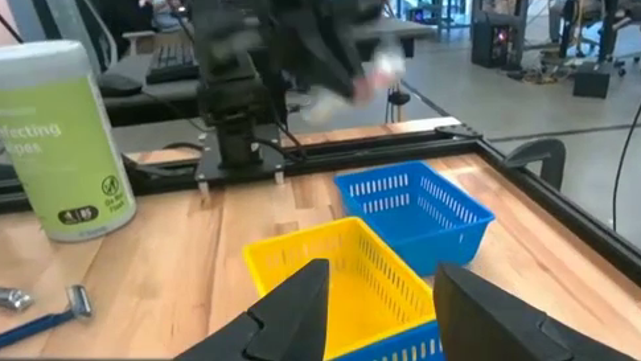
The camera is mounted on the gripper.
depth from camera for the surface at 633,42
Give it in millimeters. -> roughly 4514 mm
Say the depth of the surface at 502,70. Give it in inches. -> roughly 180.4 in
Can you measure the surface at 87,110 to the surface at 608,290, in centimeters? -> roughly 55.3 cm
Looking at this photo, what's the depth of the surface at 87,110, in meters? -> roughly 0.483 m
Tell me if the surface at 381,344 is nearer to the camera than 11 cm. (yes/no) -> no
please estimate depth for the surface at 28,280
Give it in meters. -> roughly 0.456 m
